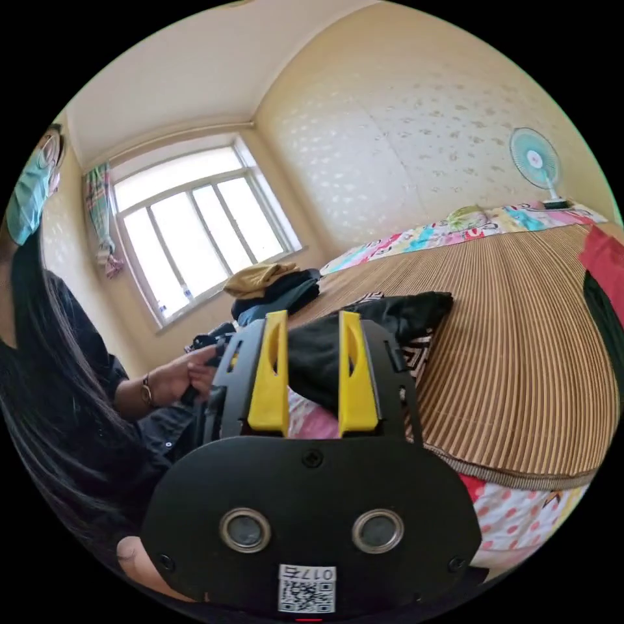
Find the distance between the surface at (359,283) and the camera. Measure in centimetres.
Around 88 cm.
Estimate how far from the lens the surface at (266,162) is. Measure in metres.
Its depth is about 2.21 m.
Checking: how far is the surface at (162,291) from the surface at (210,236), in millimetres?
Around 953 mm, point to point.
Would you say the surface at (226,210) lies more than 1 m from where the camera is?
yes
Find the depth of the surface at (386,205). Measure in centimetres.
The depth is 168 cm.
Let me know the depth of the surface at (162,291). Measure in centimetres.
Approximately 176 cm.
